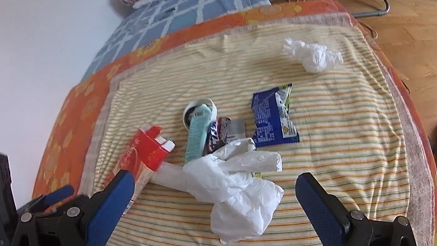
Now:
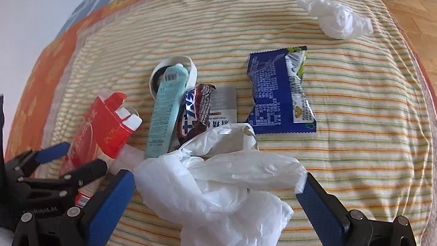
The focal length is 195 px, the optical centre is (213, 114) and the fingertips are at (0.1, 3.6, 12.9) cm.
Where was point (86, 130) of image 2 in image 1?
[131, 153]
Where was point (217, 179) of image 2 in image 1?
[233, 169]
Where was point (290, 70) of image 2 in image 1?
[279, 103]
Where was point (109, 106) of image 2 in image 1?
[150, 135]
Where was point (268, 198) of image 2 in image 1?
[266, 182]
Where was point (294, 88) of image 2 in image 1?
[282, 114]
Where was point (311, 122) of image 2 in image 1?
[295, 136]
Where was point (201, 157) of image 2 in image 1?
[224, 160]
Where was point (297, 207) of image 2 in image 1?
[289, 194]
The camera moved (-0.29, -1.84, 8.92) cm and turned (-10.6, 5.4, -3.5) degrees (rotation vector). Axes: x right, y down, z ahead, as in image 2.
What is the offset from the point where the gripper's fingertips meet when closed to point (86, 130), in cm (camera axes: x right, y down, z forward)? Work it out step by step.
Same point in image 1: (131, 153)
Lens distortion: too large to triangulate
Depth ≈ 19.9 cm
Right of the camera ≈ -15.3 cm
Down from the camera ≈ 1.9 cm
Offset = (right, down, depth) - fingertips = (-15.3, 1.9, 19.9) - (0.1, 3.6, 12.9) = (-15.4, -1.7, 7.0) cm
Between the fingers? no
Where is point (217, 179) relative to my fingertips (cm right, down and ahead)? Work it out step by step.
Same point in image 1: (233, 169)
Lens distortion: small
Without the rotation = (233, 169) rotated by (10.6, -5.4, 3.5) degrees = (212, 132)
Parallax in y = 132 - 179 = -47 px
Pixels from centre = 132 - 114 = 18 px
Depth = (focal length × move down - pixels from centre × move ahead) / parallax = (195 × (-1.84) - 18 × 8.92) / (-47) = (-358.8 - 160.56) / (-47) = -519.36 / (-47) = 11.1 cm
Right of the camera ≈ 0.2 cm
Down from the camera ≈ 3.9 cm
Offset = (right, down, depth) - fingertips = (0.2, 3.9, 11.1) - (0.1, 3.6, 12.9) = (0.1, 0.3, -1.8) cm
Between the fingers? yes
